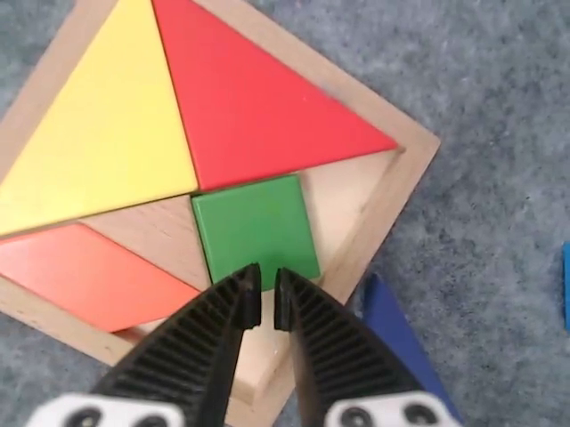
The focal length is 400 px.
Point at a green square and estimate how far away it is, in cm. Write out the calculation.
Location: (256, 229)
Edge pixels: (203, 249), (309, 225)
Size in pixels = sqrt((309 - 203)^2 + (249 - 225)^2) = 109 px
True size ≈ 3.5 cm
Depth = focal length * true size / size in pixels = 400 * 3.5 / 109 = 12.8 cm
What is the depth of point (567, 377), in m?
0.164
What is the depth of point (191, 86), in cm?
12.6
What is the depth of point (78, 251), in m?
0.124
